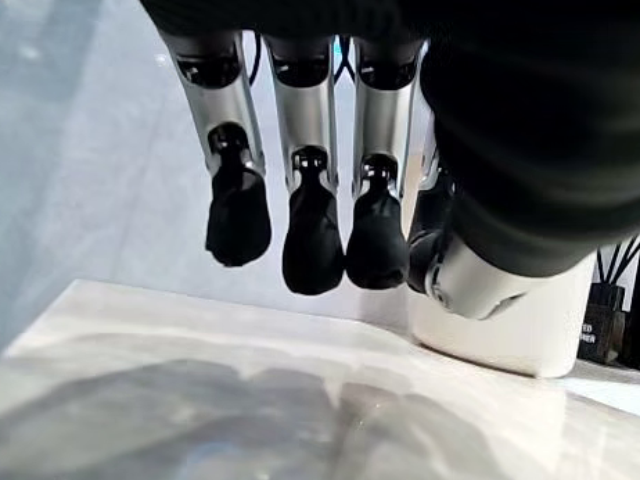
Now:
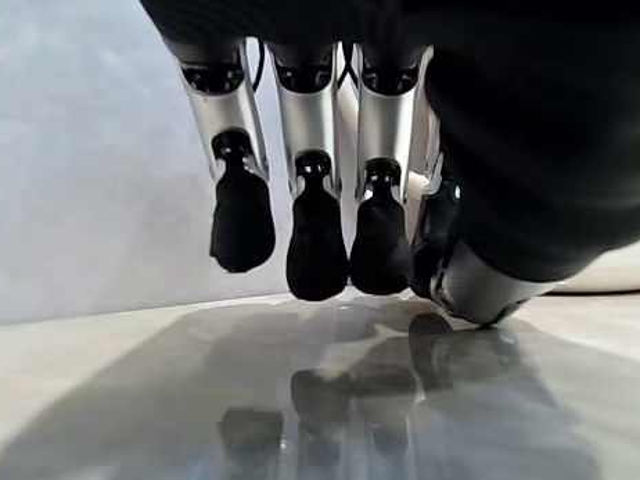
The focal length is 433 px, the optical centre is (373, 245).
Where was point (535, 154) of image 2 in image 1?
on the gripper
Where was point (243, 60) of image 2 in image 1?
on the gripper
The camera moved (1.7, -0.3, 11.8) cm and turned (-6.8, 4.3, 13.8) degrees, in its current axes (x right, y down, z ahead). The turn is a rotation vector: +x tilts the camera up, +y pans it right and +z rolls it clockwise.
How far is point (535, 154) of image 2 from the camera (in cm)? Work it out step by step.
In image 1: it moves with the camera, so can't triangulate
Estimated depth ≈ 6.6 cm
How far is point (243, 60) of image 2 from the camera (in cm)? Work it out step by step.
In image 1: it moves with the camera, so can't triangulate
Estimated depth ≈ 12.1 cm
